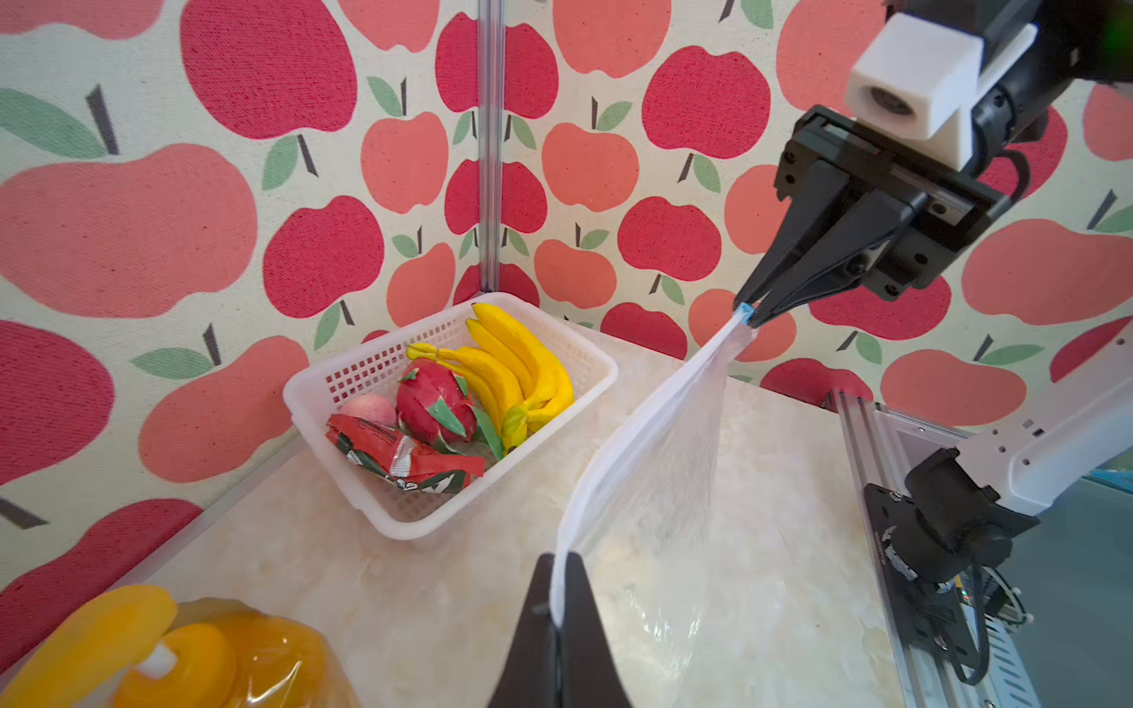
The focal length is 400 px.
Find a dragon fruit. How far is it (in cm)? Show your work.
Location: (434, 404)
Opposite edges: (396, 406), (469, 396)
Span in pixels = sqrt((469 - 396)^2 + (406 - 396)^2) = 74 px
Actual span: about 9.0 cm
Depth = focal length * actual span / span in pixels = 400 * 9.0 / 74 = 48.6 cm
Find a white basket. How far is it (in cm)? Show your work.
Location: (360, 372)
Opposite edges: (331, 478), (548, 315)
Span in pixels = sqrt((548 - 331)^2 + (478 - 315)^2) = 271 px
Actual span: about 35.5 cm
Depth = focal length * actual span / span in pixels = 400 * 35.5 / 271 = 52.4 cm
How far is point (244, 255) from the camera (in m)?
0.43
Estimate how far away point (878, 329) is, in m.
0.66
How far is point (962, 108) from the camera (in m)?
0.14
